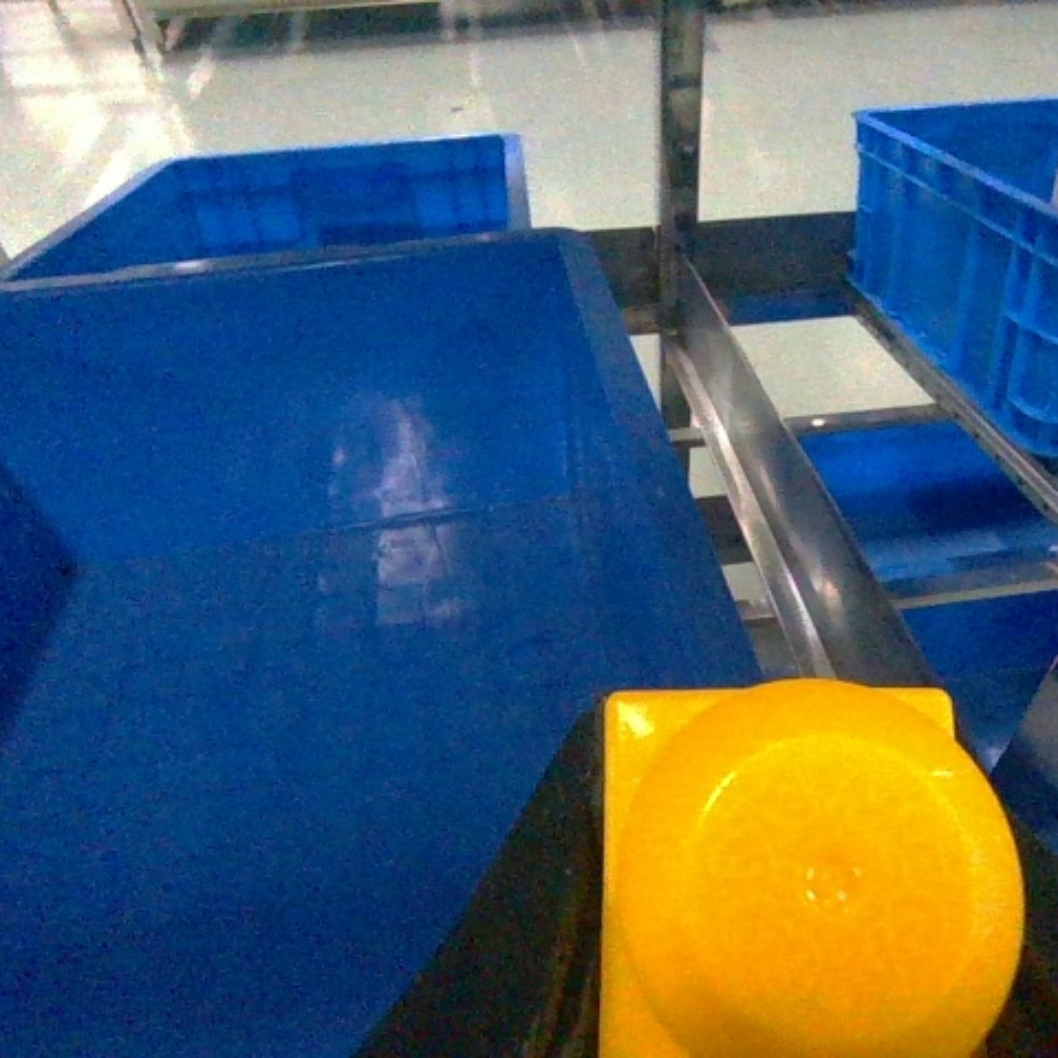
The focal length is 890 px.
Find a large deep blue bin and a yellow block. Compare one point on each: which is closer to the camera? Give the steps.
Large deep blue bin: at (270, 552), depth ~ 52.3 cm
Yellow block: at (810, 884), depth ~ 6.2 cm
Comparison: 6.2 < 52.3
Closer: yellow block
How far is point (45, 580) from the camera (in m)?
0.49
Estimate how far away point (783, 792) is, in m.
0.06
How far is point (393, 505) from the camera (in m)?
0.54
